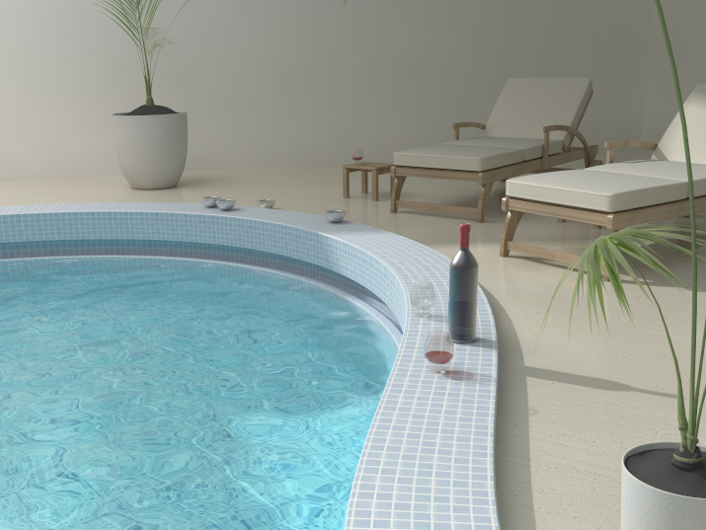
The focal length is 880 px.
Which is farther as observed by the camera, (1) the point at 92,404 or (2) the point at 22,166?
(2) the point at 22,166

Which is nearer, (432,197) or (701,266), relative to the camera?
(701,266)

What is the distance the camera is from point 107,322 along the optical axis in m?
4.67

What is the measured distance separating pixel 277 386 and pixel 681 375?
5.24ft

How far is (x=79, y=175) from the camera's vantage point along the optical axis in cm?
843

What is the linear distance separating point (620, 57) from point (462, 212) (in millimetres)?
4639

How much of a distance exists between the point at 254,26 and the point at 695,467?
7.54 m

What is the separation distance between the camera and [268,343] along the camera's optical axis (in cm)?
429

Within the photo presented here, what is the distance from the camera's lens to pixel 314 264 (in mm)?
5534

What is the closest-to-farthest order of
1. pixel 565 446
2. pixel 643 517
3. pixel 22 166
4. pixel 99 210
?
pixel 643 517
pixel 565 446
pixel 99 210
pixel 22 166

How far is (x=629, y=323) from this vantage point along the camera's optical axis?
373 cm

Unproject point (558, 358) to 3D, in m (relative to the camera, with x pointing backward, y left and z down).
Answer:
(-3.31, -0.76, 0.35)

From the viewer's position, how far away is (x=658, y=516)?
5.47ft

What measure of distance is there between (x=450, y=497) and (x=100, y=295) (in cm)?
357

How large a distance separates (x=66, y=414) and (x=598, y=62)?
7715 mm

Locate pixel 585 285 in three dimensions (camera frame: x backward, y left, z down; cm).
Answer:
(-431, -112, 10)

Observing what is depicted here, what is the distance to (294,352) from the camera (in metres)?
4.16

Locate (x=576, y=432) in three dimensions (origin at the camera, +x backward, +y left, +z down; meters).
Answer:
(-2.67, -0.67, 0.51)

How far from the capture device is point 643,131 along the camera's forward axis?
32.6ft

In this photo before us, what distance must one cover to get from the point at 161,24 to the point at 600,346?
20.3 feet

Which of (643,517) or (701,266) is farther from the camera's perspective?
(701,266)

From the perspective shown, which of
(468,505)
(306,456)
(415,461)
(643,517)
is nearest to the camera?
(643,517)

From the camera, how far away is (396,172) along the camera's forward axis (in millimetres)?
6221
